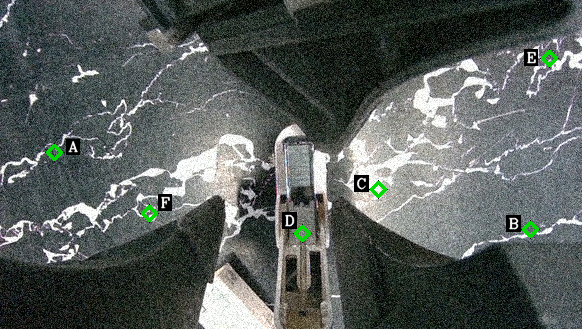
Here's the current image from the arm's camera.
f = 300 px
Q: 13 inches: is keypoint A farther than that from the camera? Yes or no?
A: No.
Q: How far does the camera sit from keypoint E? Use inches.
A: 6.2 inches.
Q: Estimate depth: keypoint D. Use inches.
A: 5.9 inches.
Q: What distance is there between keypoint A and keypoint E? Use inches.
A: 11.2 inches.
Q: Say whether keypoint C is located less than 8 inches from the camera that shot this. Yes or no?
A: Yes.
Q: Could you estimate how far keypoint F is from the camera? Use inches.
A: 7.0 inches.
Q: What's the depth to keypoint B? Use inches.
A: 6.6 inches.
